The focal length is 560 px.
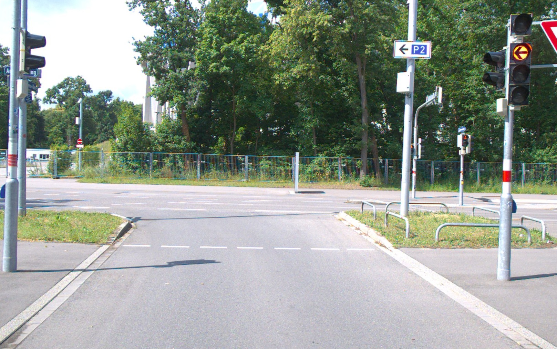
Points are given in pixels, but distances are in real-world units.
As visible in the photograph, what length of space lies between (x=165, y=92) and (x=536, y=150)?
2901 centimetres

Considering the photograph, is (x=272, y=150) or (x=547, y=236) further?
(x=272, y=150)

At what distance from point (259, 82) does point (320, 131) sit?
817 cm

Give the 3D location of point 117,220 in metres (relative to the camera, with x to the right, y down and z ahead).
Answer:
(-3.68, 1.01, 12.82)

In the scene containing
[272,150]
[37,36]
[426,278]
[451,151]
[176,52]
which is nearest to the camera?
[37,36]

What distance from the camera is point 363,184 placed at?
39319 millimetres

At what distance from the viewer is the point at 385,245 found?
10.8 metres

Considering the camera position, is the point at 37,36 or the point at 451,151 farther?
the point at 451,151

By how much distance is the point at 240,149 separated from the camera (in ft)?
153

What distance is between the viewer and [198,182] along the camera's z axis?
40701mm

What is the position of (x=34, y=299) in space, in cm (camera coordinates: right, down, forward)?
(-269, 131, 618)

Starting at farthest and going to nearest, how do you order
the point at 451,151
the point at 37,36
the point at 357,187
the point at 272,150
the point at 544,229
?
the point at 451,151 → the point at 272,150 → the point at 357,187 → the point at 544,229 → the point at 37,36

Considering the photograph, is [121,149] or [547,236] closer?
[547,236]

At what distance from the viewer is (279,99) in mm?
44968

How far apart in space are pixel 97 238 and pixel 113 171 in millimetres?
33144

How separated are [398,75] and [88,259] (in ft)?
125

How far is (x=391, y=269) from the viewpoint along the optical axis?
8.41 metres

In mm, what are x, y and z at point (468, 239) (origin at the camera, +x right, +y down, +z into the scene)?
(3808, 1224, 11069)

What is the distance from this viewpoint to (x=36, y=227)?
11495mm

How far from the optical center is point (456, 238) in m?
11.1

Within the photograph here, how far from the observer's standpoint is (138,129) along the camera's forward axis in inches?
1673

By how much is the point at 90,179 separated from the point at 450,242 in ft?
114

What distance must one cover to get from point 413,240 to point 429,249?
2.51 ft
